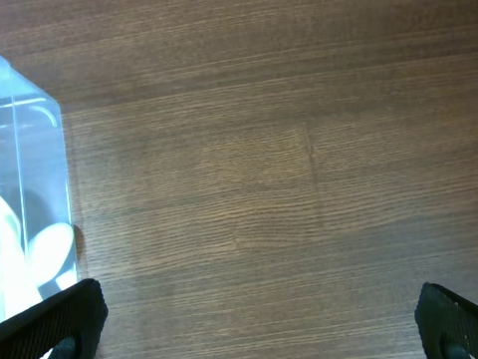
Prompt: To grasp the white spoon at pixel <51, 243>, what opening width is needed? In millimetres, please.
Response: 30 millimetres

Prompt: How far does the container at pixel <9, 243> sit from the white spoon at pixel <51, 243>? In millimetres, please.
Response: 27 millimetres

